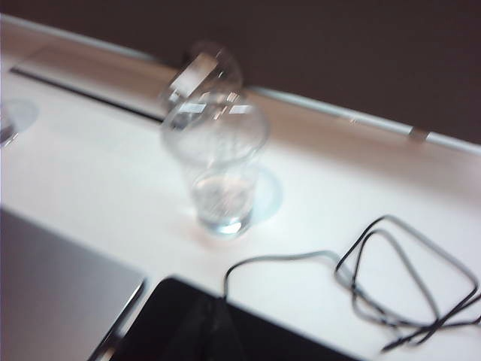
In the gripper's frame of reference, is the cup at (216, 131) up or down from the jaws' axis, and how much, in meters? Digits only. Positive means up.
-0.038
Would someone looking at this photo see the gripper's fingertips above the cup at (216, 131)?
no
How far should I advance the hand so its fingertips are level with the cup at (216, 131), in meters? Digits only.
0.212
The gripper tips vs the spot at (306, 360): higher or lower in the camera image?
higher
